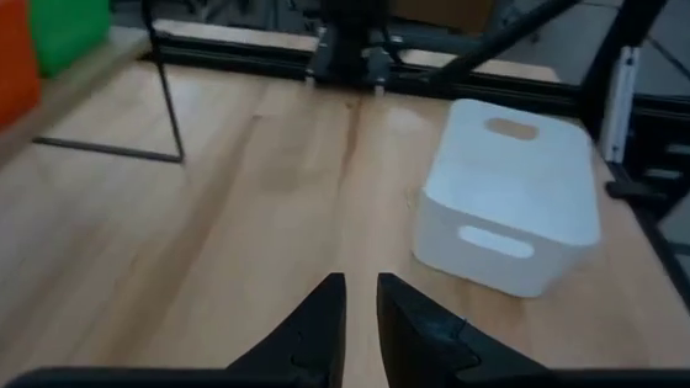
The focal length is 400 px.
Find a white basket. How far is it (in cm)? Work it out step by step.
Location: (507, 222)
Opposite edges: (431, 171), (600, 229)
Apparent size = √((600 - 431)² + (229 - 171)²) = 179 px
Physical size ≈ 14.2 cm
Depth = focal length · physical size / apparent size = 400 · 14.2 / 179 = 31.7 cm
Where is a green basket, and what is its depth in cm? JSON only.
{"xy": [69, 22], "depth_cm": 29.1}
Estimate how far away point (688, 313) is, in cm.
35.9
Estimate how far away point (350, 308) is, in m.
0.341
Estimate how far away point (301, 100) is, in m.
0.595
